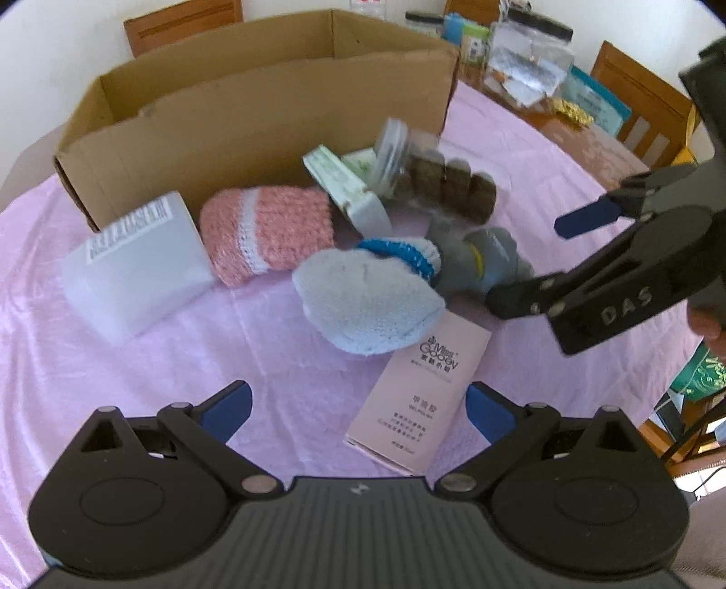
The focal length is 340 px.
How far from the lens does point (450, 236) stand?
0.564 feet

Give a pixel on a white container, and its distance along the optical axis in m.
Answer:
[132, 267], 0.143 m

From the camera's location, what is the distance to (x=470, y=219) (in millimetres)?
212

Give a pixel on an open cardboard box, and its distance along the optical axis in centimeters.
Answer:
[254,113], 17.0 centimeters

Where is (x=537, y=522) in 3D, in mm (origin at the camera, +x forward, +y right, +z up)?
(44, 31, -38)

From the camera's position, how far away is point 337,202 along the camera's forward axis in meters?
0.184

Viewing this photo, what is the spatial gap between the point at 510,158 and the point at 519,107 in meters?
0.150

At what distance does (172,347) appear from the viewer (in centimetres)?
17.5

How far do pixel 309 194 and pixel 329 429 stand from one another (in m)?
0.136

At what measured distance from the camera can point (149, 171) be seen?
0.532 feet

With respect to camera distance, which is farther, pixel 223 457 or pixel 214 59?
pixel 214 59

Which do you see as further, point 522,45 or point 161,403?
point 522,45

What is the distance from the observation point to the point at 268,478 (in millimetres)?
62

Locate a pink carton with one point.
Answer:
(418, 399)

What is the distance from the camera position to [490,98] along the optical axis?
373mm

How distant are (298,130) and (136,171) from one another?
0.106 metres

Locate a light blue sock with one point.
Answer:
(368, 299)

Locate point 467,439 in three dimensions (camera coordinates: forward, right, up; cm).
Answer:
(15.5, 5.4, -6.8)

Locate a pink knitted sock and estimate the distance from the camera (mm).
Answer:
(268,231), 182 mm

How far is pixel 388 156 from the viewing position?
0.185 m

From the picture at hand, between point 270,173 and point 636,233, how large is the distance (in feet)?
0.714

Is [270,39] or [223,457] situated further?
[270,39]
